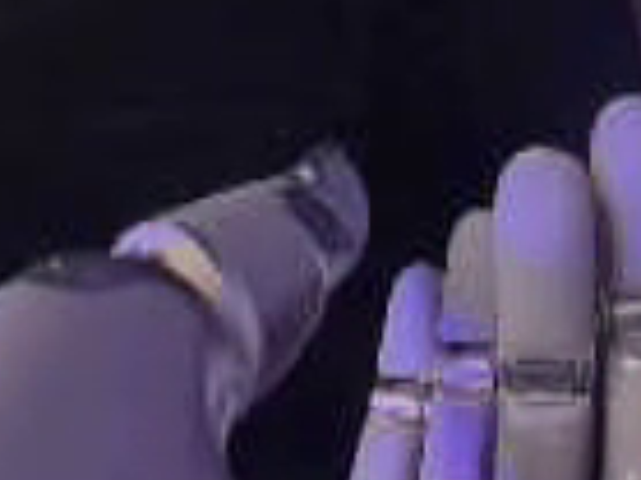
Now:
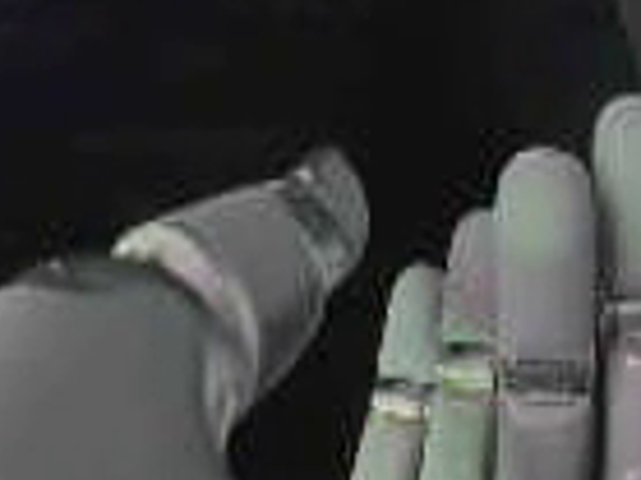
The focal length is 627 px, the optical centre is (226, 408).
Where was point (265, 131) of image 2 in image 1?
[269, 125]
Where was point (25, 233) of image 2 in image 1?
[27, 222]
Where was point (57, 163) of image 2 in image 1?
[62, 146]
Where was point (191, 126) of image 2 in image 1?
[197, 113]
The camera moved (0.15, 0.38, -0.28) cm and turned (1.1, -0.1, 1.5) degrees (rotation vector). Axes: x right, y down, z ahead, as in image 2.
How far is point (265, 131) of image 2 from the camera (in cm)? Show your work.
Match in image 1: (269, 125)
Lens distortion: too large to triangulate
Depth by eye ≈ 65.8 cm
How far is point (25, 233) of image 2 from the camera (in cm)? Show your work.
Match in image 1: (27, 222)
Lens distortion: too large to triangulate
Depth by eye ≈ 69.5 cm
